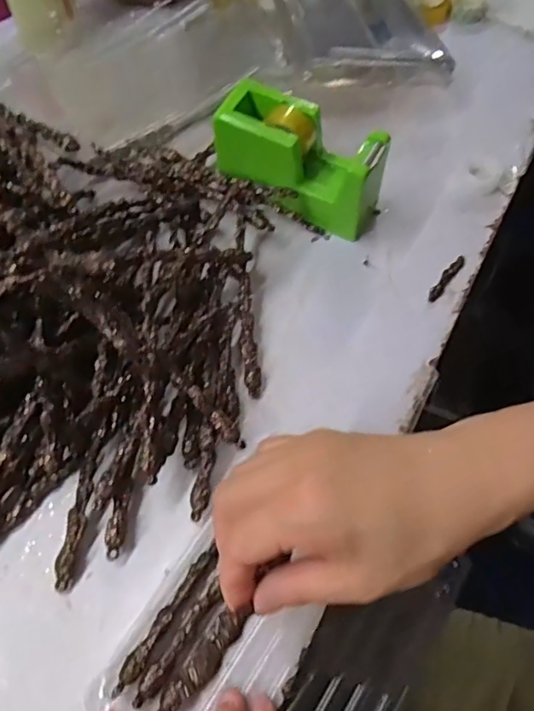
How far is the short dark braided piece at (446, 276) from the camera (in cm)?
44.8
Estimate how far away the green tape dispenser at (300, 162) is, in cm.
45.2
